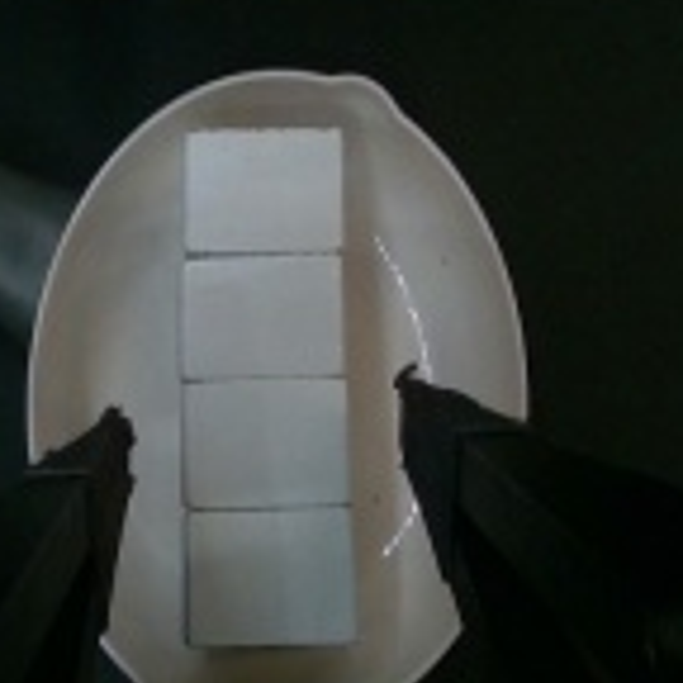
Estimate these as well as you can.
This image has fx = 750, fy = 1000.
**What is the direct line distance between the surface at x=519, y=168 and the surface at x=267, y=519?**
112mm.

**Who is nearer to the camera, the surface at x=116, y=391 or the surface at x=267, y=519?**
The surface at x=267, y=519.

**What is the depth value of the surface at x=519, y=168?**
221mm.

